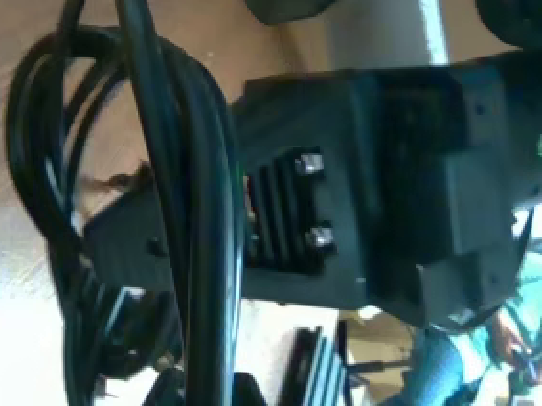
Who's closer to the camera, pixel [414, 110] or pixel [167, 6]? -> Looking at pixel [414, 110] and pixel [167, 6], the camera sits closer to pixel [414, 110].
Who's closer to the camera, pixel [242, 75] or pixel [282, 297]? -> Looking at pixel [242, 75] and pixel [282, 297], the camera sits closer to pixel [282, 297].
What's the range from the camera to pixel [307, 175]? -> Pixel [307, 175] lies at roughly 17.3 centimetres from the camera.
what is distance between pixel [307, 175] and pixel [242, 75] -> The segment joining pixel [307, 175] and pixel [242, 75] has a length of 47.9 centimetres.
